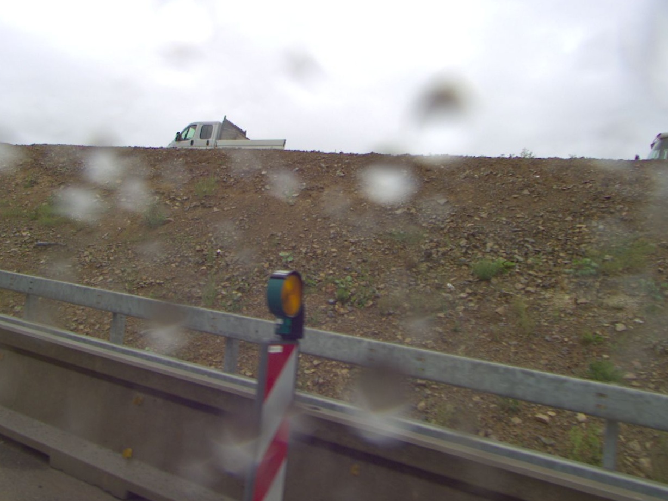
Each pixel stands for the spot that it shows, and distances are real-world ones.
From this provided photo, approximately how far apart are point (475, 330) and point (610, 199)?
521cm

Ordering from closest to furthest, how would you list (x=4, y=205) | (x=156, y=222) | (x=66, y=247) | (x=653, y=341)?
(x=653, y=341), (x=66, y=247), (x=156, y=222), (x=4, y=205)

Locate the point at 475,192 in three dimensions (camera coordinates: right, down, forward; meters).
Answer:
(3.10, -1.23, 12.42)

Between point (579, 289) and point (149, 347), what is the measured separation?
6.77 meters

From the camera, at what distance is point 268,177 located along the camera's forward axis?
1453cm

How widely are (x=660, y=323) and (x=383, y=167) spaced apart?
793 cm

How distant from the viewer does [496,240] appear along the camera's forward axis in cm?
1064

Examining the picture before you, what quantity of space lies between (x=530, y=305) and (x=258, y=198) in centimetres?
729

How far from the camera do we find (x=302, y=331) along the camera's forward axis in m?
2.40

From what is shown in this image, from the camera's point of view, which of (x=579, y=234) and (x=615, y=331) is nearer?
(x=615, y=331)

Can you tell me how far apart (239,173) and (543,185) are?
780 centimetres

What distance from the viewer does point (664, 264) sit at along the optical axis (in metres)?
9.32

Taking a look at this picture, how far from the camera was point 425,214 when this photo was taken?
1182cm

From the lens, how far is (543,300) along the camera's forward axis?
8773mm

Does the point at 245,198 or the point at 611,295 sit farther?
the point at 245,198

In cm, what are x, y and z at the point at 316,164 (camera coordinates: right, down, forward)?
(-54, -233, 1527)

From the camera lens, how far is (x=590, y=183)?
1215 centimetres

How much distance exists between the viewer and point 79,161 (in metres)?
18.6

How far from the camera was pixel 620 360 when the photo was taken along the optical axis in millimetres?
7246

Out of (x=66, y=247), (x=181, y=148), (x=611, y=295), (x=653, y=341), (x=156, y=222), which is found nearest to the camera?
(x=653, y=341)

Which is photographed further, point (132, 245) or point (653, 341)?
point (132, 245)

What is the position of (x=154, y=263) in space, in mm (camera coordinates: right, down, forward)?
(-3778, 253, 10947)

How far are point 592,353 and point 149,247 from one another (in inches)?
342
